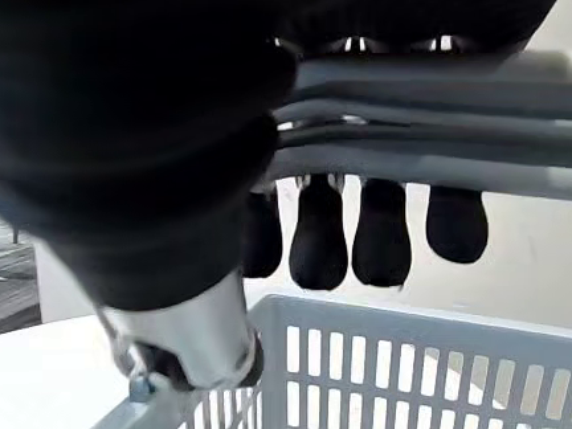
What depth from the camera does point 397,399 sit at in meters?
0.252

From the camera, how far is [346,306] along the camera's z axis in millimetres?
254

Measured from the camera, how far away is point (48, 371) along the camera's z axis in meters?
0.484

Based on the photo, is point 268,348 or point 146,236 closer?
point 146,236

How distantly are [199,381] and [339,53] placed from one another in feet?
0.284

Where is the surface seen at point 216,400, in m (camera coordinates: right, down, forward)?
(-0.036, 0.098, 0.214)

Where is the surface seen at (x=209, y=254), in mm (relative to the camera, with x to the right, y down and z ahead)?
(-14, 7, 74)

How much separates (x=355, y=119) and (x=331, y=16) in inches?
0.84

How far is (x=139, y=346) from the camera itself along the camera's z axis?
9.1 cm

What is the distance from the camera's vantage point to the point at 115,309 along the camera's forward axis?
0.265 ft

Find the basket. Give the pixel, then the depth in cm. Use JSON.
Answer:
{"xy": [432, 413], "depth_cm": 24.2}

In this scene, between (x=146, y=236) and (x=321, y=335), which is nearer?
(x=146, y=236)

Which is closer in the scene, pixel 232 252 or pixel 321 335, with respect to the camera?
pixel 232 252

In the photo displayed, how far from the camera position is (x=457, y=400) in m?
0.238

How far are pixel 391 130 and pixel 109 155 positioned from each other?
0.056 metres

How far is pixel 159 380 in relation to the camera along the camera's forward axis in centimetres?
15.0

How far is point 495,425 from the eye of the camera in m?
0.289

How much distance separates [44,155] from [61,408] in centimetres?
46.2
